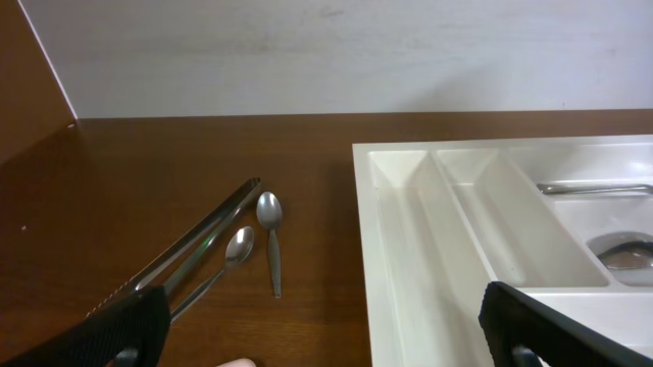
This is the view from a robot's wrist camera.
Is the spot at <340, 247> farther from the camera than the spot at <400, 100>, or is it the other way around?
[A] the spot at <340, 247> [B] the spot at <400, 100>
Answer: B
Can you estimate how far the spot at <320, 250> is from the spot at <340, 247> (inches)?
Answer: 0.8in
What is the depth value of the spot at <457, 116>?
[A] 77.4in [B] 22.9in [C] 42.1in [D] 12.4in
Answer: B
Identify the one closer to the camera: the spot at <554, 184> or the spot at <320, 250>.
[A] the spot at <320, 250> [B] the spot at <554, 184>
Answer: A
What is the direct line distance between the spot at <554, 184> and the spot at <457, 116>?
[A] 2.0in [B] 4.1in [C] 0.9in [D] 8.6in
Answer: D
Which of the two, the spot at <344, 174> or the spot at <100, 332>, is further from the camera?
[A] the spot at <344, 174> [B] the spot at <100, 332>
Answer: A
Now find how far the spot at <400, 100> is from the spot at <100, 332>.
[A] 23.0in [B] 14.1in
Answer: A
